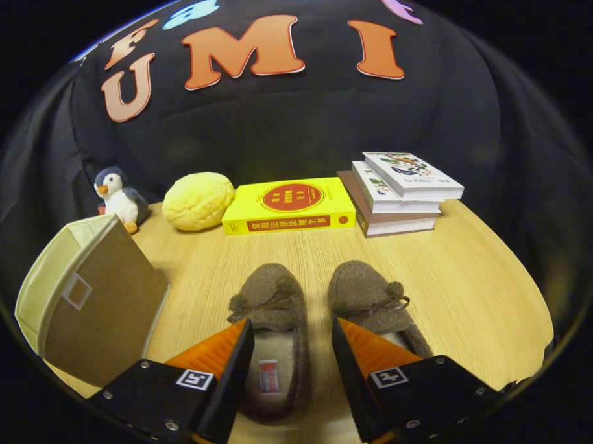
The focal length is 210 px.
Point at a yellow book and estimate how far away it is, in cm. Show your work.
Location: (291, 206)
Edges: (226, 210), (350, 201)
Apparent span = √((350 − 226)² + (210 − 201)²) = 124 px
Real span ≈ 25.6 cm
Depth = focal length × real span / apparent span = 210 × 25.6 / 124 = 43.4 cm
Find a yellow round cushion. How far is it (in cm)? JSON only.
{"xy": [198, 201], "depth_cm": 37.8}
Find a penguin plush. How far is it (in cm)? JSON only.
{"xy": [118, 198], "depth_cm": 42.5}
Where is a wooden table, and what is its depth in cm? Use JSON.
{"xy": [456, 286], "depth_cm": 24.8}
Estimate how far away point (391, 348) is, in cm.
9.2
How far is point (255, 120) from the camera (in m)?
0.522
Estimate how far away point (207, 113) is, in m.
0.499
